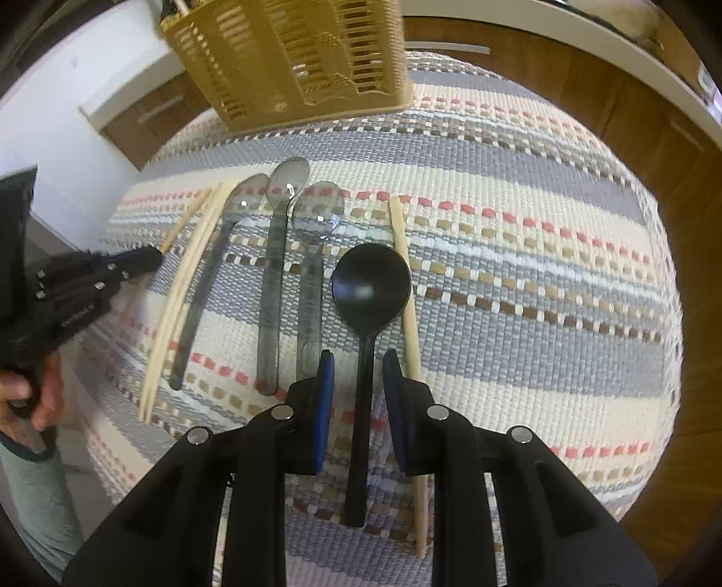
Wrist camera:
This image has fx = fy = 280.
| distance from camera to point x=142, y=169 (cm) | 27.5 |
| depth reading for point x=177, y=272 (cm) | 18.1 |
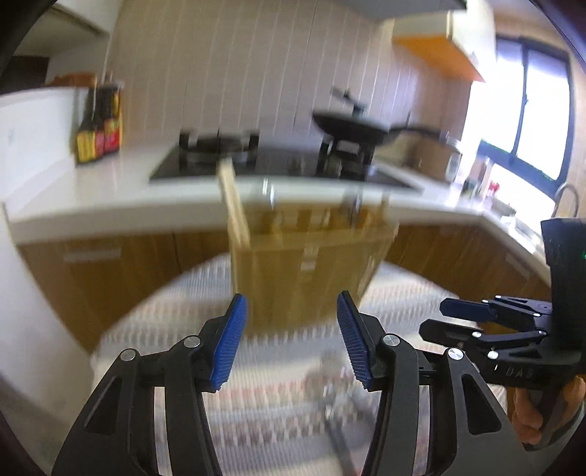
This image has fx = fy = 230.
| distance from camera to point x=333, y=142 (cm) | 67.7 |
| depth reading for point x=168, y=80 (cm) | 57.4 |
